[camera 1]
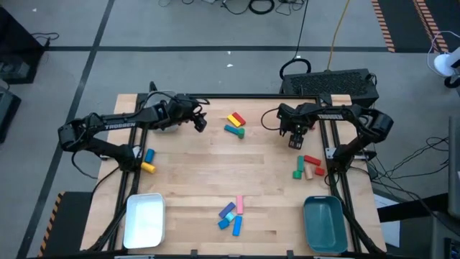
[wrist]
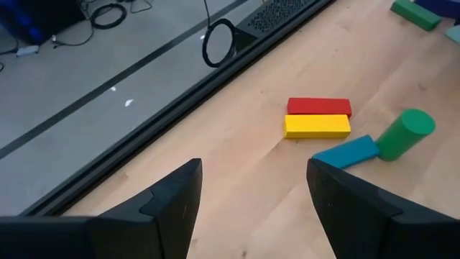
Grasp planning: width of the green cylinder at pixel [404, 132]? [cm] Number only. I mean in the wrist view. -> 3.0
